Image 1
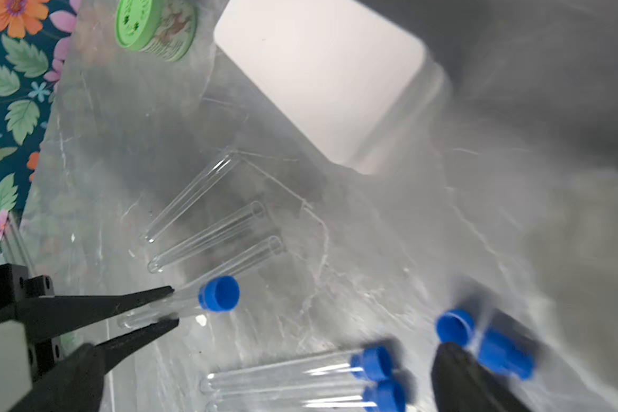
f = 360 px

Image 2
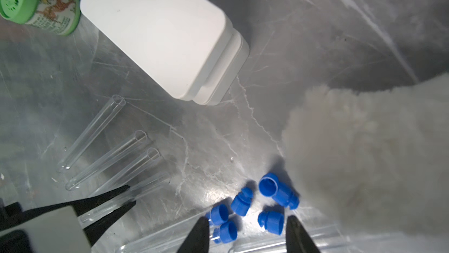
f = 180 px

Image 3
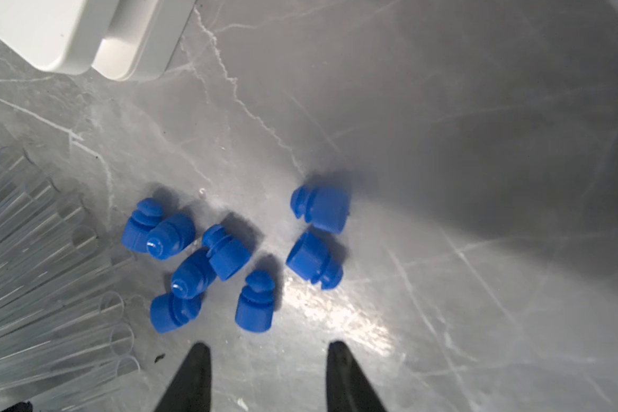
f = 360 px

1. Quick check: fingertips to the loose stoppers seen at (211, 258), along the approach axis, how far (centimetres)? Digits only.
5
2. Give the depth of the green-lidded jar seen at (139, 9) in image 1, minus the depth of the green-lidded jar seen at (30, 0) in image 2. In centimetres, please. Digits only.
13
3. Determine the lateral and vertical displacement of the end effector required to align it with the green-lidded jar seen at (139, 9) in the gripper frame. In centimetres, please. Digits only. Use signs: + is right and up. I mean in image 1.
-11, 6
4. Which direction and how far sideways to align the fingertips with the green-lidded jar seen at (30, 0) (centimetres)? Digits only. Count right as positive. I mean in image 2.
-24
